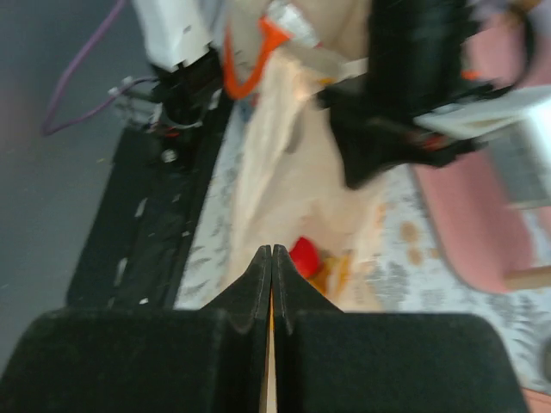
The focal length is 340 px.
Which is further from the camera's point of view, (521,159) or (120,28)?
(120,28)

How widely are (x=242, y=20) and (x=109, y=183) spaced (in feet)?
0.954

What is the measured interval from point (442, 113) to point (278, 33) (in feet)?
0.635

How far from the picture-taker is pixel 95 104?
1.684ft

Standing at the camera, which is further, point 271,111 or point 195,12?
point 195,12

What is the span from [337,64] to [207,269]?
311 millimetres

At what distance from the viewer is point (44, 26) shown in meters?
0.535

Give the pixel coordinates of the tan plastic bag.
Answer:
[284,181]

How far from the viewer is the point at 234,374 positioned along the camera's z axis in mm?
48

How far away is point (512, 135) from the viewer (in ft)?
0.467

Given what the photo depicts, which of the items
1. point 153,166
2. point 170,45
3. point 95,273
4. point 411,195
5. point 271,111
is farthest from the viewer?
point 411,195

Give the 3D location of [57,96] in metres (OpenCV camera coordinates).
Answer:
(-0.327, -0.170, 0.501)

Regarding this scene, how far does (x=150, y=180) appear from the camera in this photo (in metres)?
0.495

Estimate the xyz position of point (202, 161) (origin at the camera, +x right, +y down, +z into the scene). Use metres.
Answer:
(-0.113, -0.076, 0.524)

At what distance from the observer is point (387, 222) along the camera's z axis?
0.563m

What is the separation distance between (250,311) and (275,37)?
294mm

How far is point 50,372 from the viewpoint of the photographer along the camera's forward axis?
30 millimetres

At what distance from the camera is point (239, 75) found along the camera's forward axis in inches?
15.30
